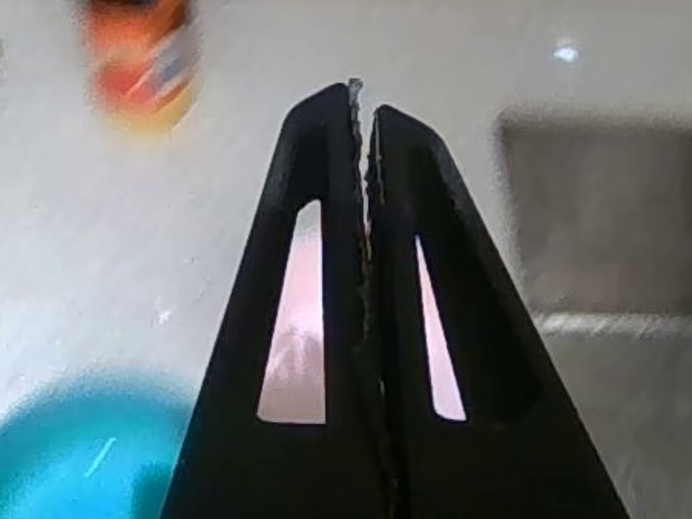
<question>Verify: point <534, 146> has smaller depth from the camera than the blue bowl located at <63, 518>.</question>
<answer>no</answer>
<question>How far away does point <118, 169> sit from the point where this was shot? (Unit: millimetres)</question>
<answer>533 mm</answer>
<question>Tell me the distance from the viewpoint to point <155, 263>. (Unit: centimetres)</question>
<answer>50.2 cm</answer>
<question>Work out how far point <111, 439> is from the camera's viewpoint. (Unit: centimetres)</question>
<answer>43.0 cm</answer>
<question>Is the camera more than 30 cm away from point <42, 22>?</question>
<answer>yes</answer>
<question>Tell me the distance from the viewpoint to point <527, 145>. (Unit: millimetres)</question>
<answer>600 mm</answer>
